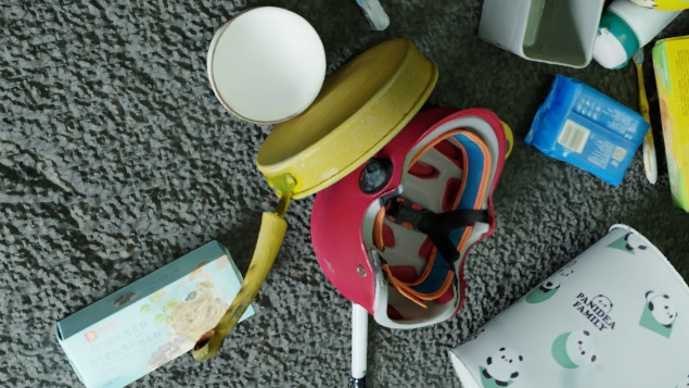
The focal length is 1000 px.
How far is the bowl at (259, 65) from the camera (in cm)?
97.5
